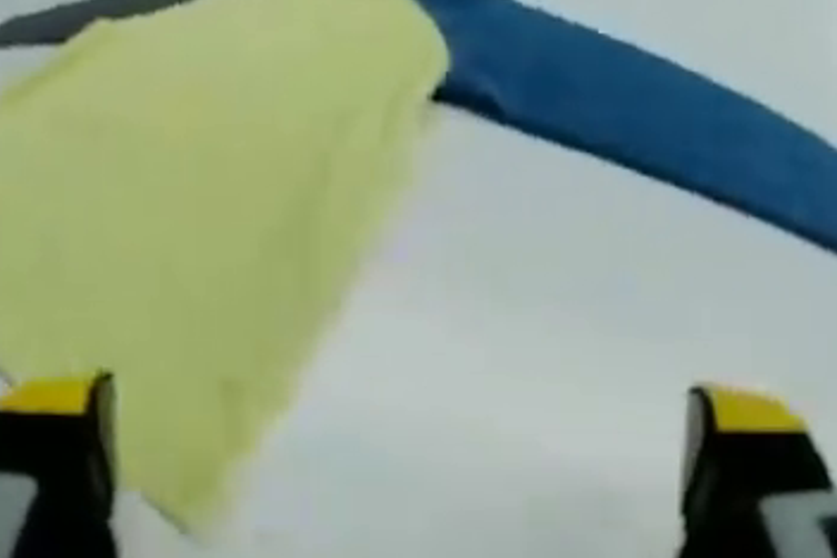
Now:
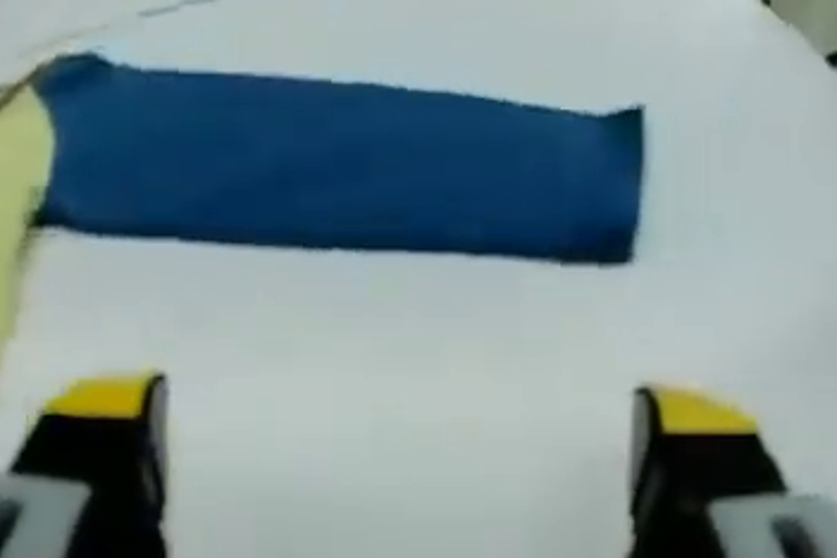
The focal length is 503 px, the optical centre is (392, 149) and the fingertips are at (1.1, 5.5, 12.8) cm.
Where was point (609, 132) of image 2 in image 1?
out of view
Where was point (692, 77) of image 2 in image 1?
out of view
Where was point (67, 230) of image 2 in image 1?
[470, 113]
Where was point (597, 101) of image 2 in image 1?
out of view
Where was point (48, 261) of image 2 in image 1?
[442, 134]
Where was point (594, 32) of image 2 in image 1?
out of view
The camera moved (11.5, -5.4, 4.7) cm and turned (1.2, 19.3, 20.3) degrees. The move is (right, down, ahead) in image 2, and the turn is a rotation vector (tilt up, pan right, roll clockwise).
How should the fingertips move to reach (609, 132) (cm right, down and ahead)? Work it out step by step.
Match in image 1: out of view, so can't triangulate
Depth ≈ 22.1 cm
Right of the camera ≈ 10.2 cm
Down from the camera ≈ -0.8 cm
From the fingertips = (right, down, depth) − fingertips = (10.2, -0.8, 22.1) − (1.1, 5.5, 12.8) = (9.1, -6.3, 9.3) cm
If I closed now, would that point be between the fingertips? no
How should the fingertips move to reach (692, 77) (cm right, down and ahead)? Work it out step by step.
Match in image 1: out of view, so can't triangulate
Depth ≈ 24.7 cm
Right of the camera ≈ 17.0 cm
Down from the camera ≈ -4.1 cm
From the fingertips = (right, down, depth) − fingertips = (17.0, -4.1, 24.7) − (1.1, 5.5, 12.8) = (15.9, -9.6, 11.9) cm
If I closed now, would that point be between the fingertips? no
